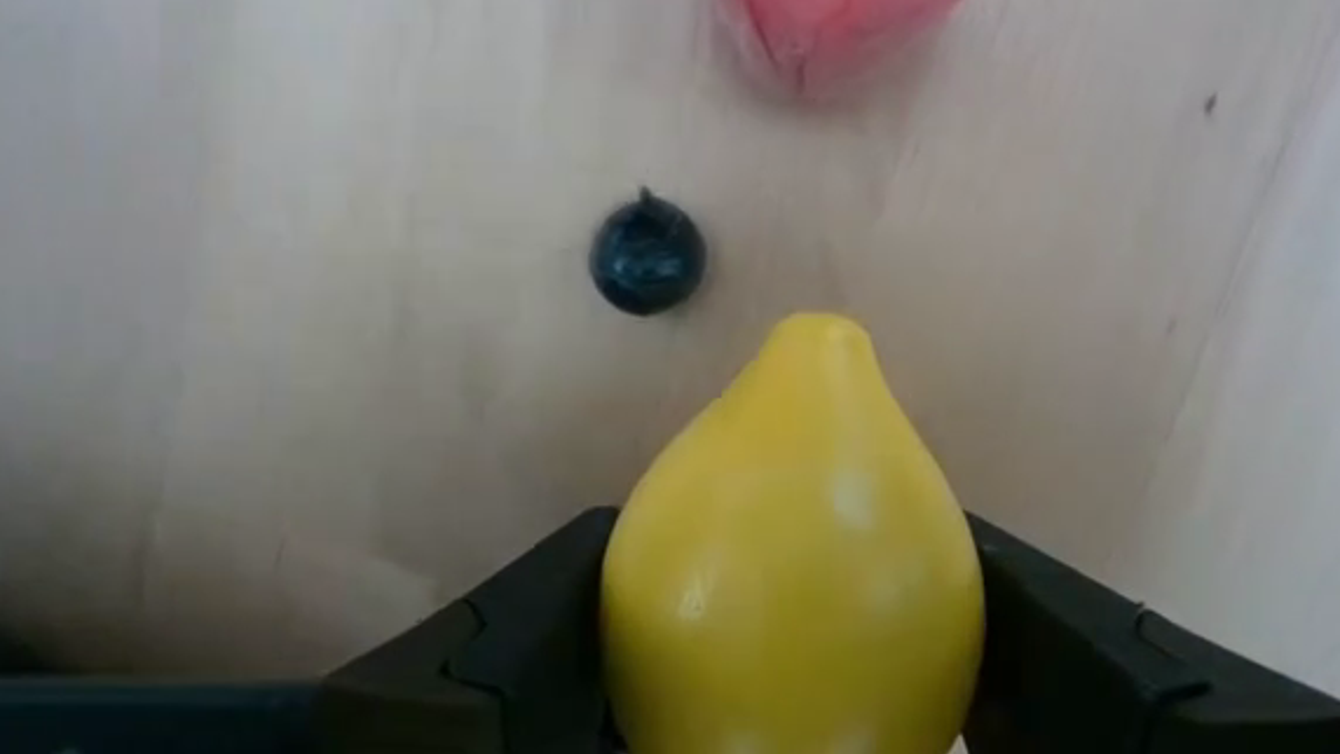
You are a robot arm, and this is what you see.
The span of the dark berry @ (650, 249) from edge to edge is 1.5 centimetres.
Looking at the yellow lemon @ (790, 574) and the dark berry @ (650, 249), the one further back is the dark berry.
